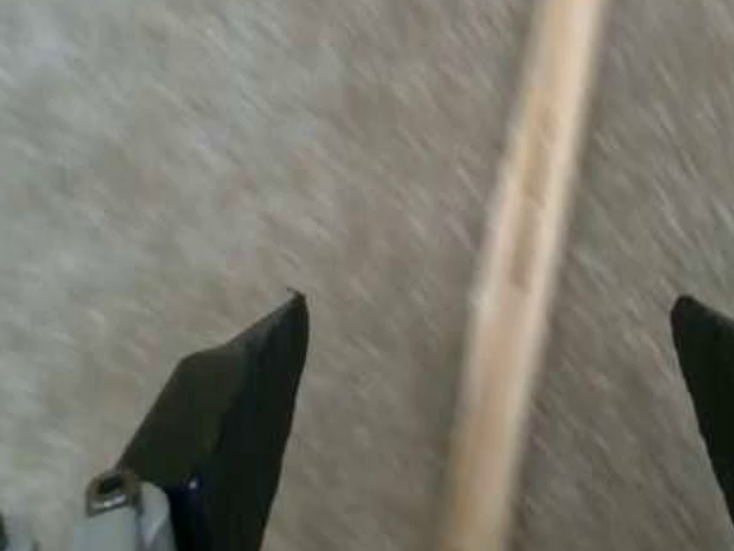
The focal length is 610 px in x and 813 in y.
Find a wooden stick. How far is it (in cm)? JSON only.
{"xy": [522, 254], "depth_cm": 15.5}
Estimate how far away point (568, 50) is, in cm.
16.5
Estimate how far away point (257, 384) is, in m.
0.10
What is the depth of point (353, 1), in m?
0.19
